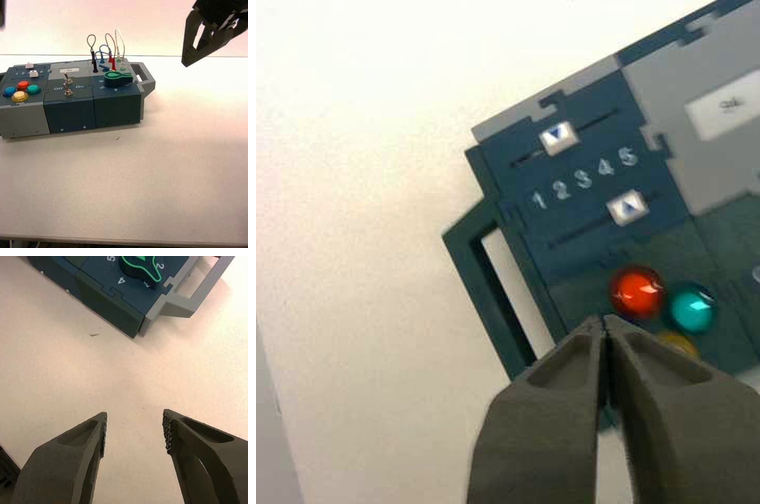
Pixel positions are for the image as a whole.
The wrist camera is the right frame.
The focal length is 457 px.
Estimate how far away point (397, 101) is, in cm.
37.7
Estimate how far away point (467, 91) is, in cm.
37.0
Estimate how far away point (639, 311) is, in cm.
27.1
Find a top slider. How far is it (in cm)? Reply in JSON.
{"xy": [558, 137], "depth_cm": 27.3}
